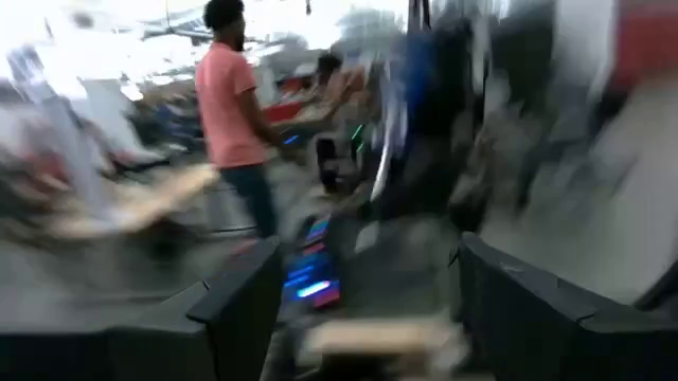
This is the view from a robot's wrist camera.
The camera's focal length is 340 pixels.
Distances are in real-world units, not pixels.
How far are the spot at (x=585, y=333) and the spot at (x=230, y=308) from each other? 0.06 meters.
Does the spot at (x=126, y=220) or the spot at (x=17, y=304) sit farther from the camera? The spot at (x=17, y=304).
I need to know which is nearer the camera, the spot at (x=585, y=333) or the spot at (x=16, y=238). The spot at (x=585, y=333).
